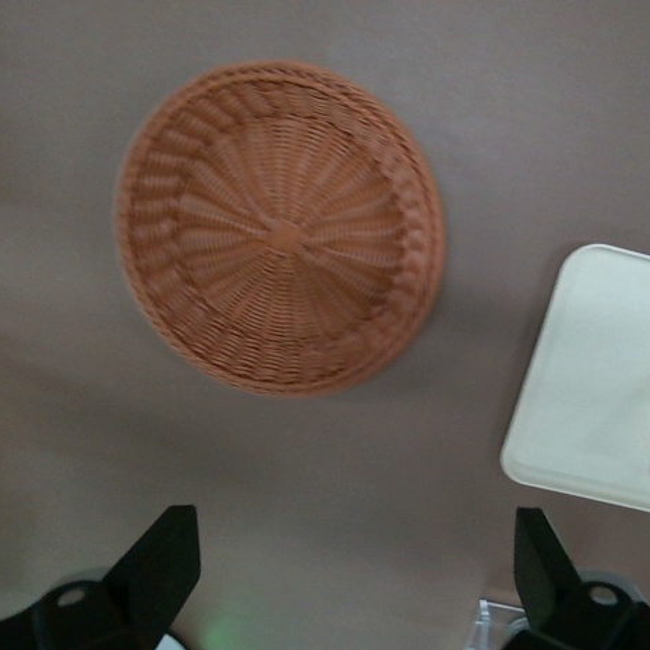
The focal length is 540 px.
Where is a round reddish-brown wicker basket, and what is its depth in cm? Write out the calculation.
Position in the image: (281, 226)
Opposite edges: (280, 63), (280, 394)
Size in the image = 394 − 63 = 331 px
True size ≈ 28.7 cm
Distance from the camera = focal length × true size / size in the image = 540 × 28.7 / 331 = 46.8 cm
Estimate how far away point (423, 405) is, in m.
0.574
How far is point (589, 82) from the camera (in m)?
0.480
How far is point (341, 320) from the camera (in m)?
0.535
